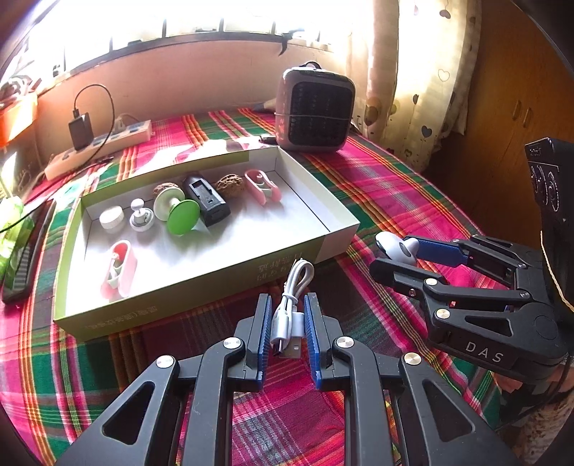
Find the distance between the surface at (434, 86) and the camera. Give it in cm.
52.2 cm
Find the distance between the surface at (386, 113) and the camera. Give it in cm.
42.2 cm
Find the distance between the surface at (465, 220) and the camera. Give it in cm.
27.9 cm
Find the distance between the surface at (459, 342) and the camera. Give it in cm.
6.8 cm
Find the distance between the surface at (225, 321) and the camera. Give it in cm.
14.0 cm
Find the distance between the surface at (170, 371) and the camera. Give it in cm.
5.9 cm
